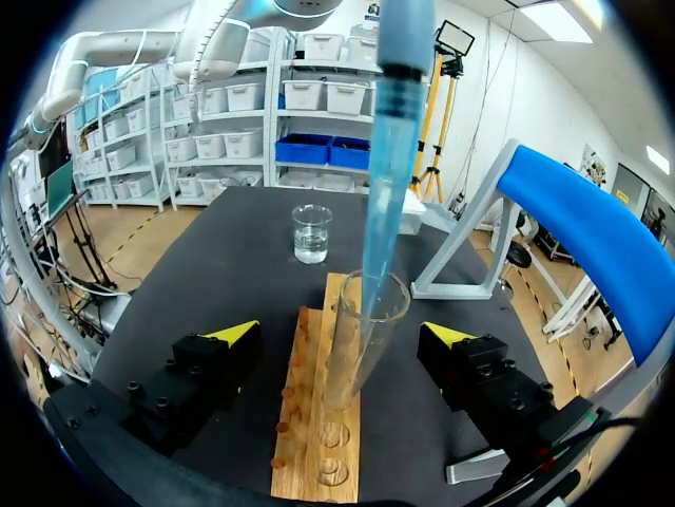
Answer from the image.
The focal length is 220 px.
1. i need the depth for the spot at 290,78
About 153.6 cm.
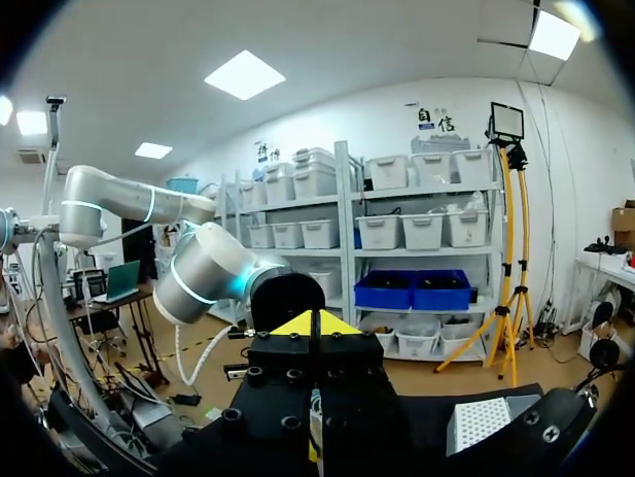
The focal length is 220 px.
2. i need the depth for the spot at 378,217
About 141.1 cm.
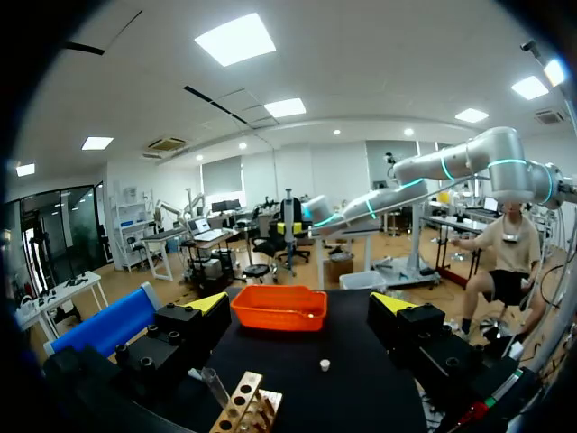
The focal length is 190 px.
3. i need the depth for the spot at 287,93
About 227.3 cm.
